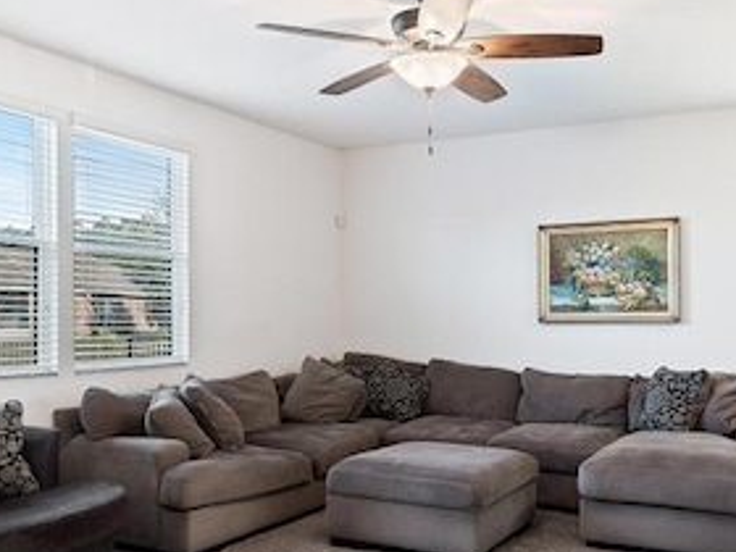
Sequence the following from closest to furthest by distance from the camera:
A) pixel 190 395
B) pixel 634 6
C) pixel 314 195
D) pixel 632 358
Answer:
pixel 634 6 < pixel 190 395 < pixel 632 358 < pixel 314 195

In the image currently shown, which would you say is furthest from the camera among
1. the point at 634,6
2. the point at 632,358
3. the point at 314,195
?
the point at 314,195

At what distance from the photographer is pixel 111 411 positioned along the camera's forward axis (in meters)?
4.28

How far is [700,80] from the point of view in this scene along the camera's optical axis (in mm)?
4572

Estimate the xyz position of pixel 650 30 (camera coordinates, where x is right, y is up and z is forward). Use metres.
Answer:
(1.37, 1.17, 3.82)

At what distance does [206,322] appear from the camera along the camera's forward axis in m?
5.40

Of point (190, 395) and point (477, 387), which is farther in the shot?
point (477, 387)

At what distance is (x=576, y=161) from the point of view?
18.7 ft

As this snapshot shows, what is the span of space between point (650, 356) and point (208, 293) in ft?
9.99

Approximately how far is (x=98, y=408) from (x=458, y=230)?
306 centimetres

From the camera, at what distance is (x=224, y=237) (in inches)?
220

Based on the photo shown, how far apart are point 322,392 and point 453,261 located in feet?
4.96

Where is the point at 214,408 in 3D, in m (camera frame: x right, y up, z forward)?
(-0.85, -0.76, 4.52)

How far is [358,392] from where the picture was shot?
18.7 ft

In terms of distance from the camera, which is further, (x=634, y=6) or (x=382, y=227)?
(x=382, y=227)

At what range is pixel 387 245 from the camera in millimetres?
6543

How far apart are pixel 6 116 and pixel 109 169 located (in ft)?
2.15

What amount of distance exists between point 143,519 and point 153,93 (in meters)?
2.58

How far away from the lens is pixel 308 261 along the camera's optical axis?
6.36 m

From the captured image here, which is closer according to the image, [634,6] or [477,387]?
[634,6]

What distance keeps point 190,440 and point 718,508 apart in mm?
2695

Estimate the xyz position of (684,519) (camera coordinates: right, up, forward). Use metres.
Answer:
(1.54, -1.18, 3.61)

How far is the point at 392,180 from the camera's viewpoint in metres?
6.55
